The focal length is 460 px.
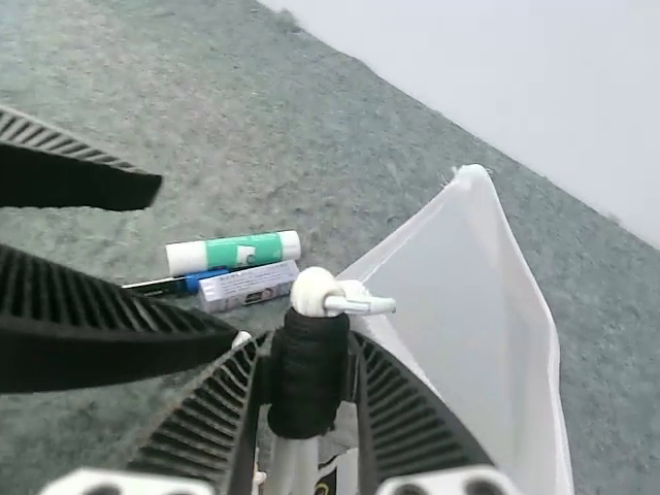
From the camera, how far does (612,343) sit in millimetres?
339

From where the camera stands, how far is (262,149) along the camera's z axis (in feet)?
1.226

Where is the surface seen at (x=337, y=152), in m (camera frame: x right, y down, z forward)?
(-0.001, -0.081, 0.392)

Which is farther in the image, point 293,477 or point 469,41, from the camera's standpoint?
point 469,41

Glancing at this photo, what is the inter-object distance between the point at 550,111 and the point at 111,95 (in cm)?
36.6

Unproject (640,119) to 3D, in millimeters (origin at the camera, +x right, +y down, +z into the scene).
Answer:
(239, -102, 369)

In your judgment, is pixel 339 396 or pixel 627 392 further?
pixel 627 392

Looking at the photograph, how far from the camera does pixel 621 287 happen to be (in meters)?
0.379

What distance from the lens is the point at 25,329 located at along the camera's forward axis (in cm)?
9.8

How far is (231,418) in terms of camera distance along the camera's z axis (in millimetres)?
92

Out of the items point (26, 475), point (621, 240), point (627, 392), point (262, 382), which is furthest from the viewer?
point (621, 240)

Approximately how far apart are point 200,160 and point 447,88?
0.808ft

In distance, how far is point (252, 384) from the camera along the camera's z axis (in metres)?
0.106

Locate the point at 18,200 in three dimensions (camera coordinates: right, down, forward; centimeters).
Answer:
(-9.7, -1.4, 14.1)

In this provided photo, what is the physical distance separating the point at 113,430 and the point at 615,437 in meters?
0.290

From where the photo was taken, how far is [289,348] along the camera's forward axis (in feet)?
0.401

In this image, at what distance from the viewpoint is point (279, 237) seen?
0.299 m

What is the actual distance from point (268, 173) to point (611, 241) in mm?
301

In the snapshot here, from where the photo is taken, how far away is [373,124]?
43.1cm

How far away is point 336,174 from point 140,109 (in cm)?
16.3

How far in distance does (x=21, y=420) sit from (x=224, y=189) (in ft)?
0.594

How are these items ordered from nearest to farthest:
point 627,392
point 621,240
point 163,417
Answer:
1. point 163,417
2. point 627,392
3. point 621,240
